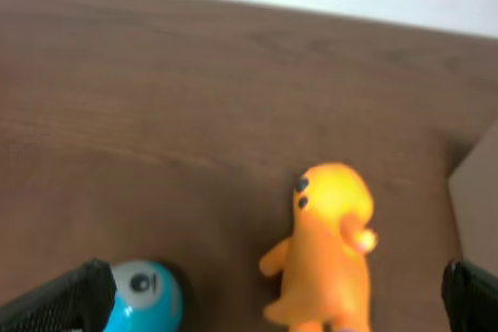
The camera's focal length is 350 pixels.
Report the horizontal and vertical correction that brings the gripper in line with the blue ball.
A. left 3.0 in; up 4.1 in
B. left 3.0 in; down 4.1 in
C. right 3.0 in; up 4.1 in
D. right 3.0 in; down 4.1 in
B
Tell me the gap between the fingertips and the yellow toy.
A. 26.4 in
B. 2.8 in
C. 12.5 in
D. 5.9 in
D
